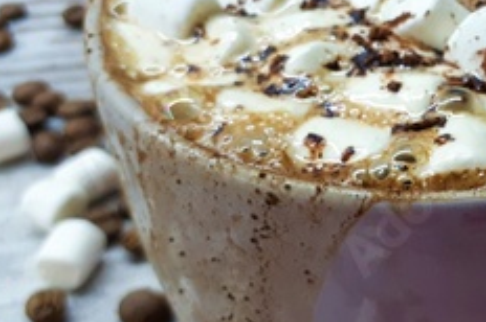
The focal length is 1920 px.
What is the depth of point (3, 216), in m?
0.374
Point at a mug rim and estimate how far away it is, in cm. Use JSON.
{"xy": [468, 195], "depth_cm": 25.7}
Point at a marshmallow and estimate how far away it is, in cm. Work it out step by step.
Pixel: (338, 141)
Opposite edges: (292, 143), (390, 139)
Apparent span = √((390 - 292)² + (143 - 139)²) = 98 px
Actual span ≈ 1.4 cm
Depth = focal length · actual span / apparent span = 1920 · 1.4 / 98 = 27.4 cm
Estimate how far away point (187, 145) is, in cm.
26.7
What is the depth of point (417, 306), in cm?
26.6
